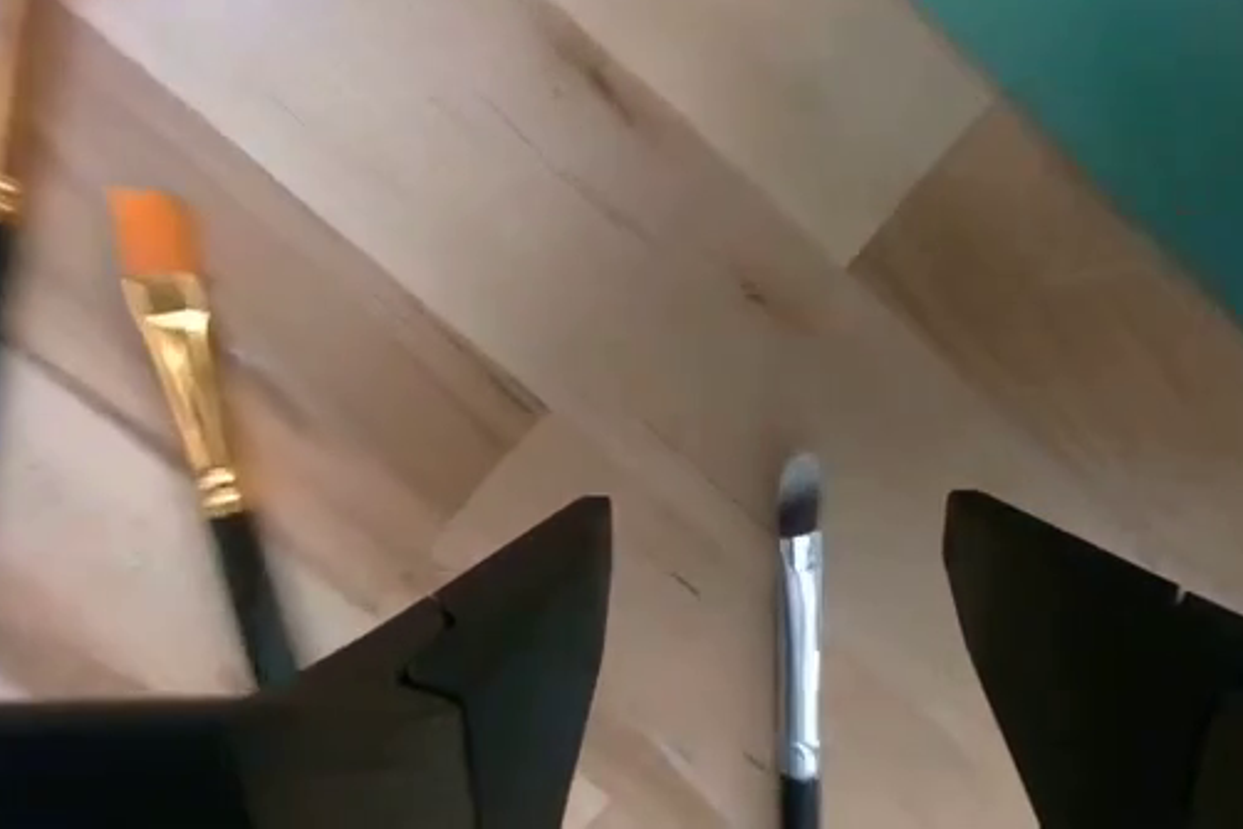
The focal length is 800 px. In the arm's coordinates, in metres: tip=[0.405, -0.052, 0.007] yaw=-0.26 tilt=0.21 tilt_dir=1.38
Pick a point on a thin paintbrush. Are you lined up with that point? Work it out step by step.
Thin paintbrush: pixel (793, 607)
Where the gripper would land: (786, 492)
Offset right in the picture ≈ 0.001 m
Offset up in the picture ≈ -0.018 m
Picture right, in the arm's axes = (cos(yaw), sin(yaw)) = (cos(-0.26), sin(-0.26)) = (0.966, -0.257)
Picture up, in the arm's axes = (-sin(yaw), cos(yaw)) = (0.257, 0.966)
Move = offset right × picture right + offset up × picture up = 0.001 × (0.966, -0.257) + (-0.018) × (0.257, 0.966) = (-0.004, -0.018) m
Goal = tip + move = (0.405, -0.052) + (-0.004, -0.018) = (0.401, -0.070) m
Distance to move = √((-0.004)² + (-0.018)²) = 0.018 m
Lined up (within 0.02 m)? 0.018 < 0.02, so yes
